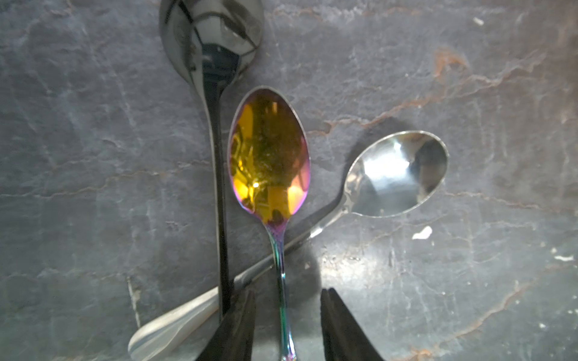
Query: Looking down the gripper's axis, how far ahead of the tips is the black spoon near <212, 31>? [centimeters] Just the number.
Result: 2.7
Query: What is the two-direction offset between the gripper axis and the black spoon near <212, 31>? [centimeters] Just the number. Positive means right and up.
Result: [-2.7, 10.1]
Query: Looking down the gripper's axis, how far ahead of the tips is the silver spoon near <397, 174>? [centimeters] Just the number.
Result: 2.9
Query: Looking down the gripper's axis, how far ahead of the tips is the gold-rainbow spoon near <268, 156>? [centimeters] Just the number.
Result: 1.4
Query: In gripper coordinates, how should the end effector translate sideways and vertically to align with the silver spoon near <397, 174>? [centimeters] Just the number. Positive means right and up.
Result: [5.5, 4.6]
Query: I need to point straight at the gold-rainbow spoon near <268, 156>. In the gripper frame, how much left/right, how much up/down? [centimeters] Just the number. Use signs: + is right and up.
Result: [-0.7, 6.0]
